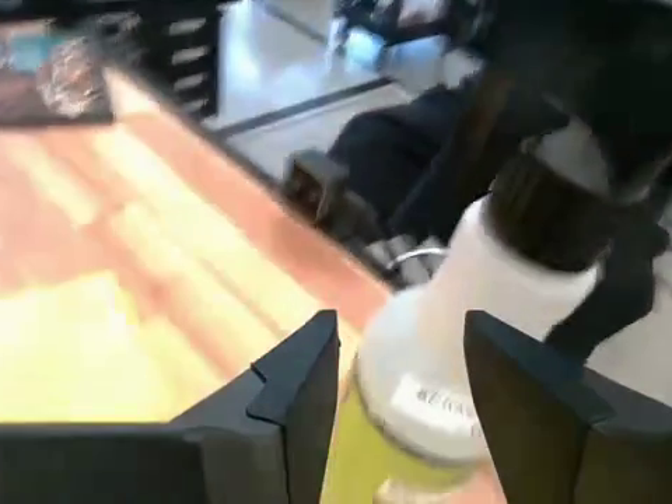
**Depth of the spray bottle at column 423, row 353 from the viewer?**
14.0cm.

**Please tell me the depth of the surface at column 385, row 429 as seen from the camera.**
14.9cm.

**The surface at column 100, row 100 is it farther from camera than the surface at column 542, row 66? Yes or no?**
Yes.

**What is the depth value of the surface at column 308, row 83?**
247.2cm.

**how much farther is the surface at column 319, row 172 compared to the surface at column 487, row 283**
24.0cm.

